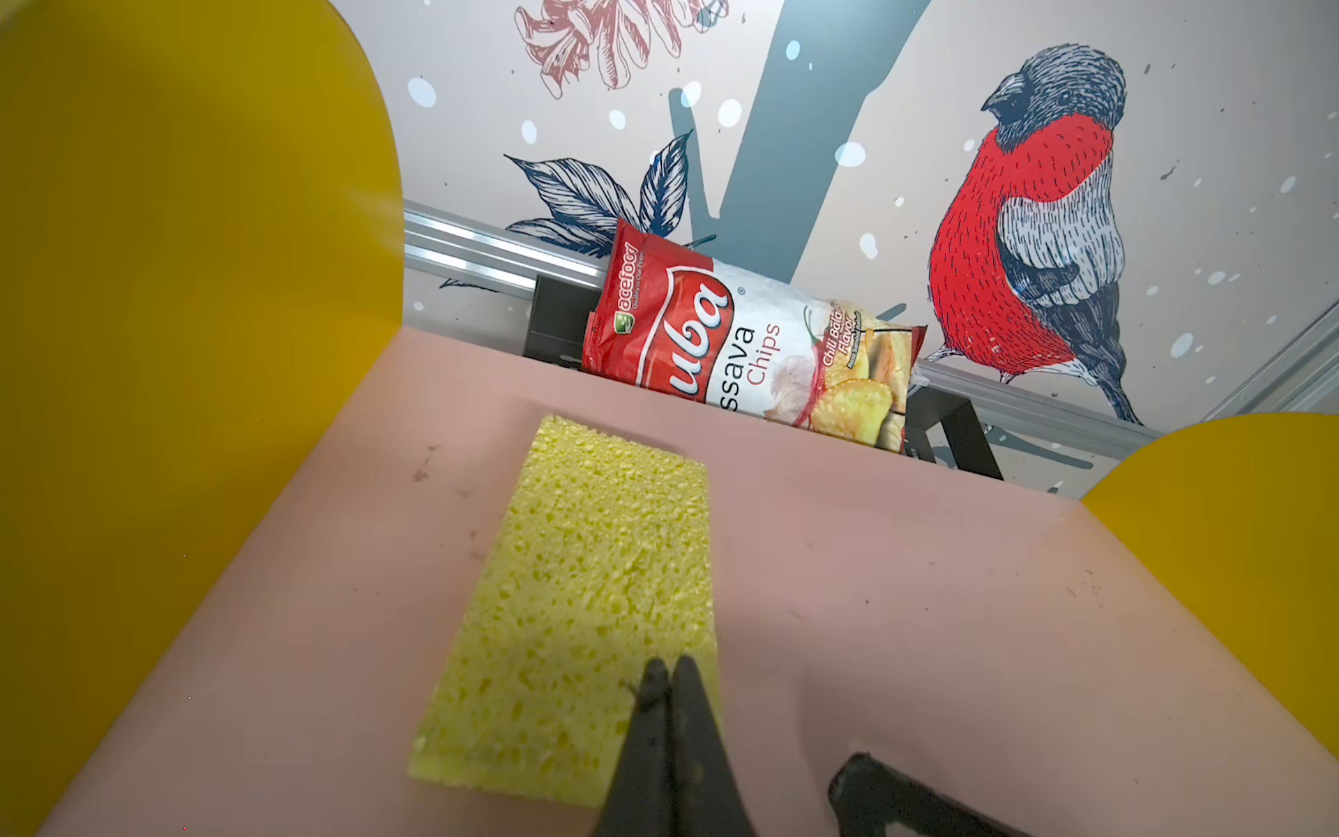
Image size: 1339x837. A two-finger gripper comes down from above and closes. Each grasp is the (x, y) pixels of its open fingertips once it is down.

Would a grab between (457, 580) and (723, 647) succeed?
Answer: Yes

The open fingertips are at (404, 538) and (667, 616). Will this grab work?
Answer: No

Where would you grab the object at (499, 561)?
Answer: [[469, 548], [721, 611]]

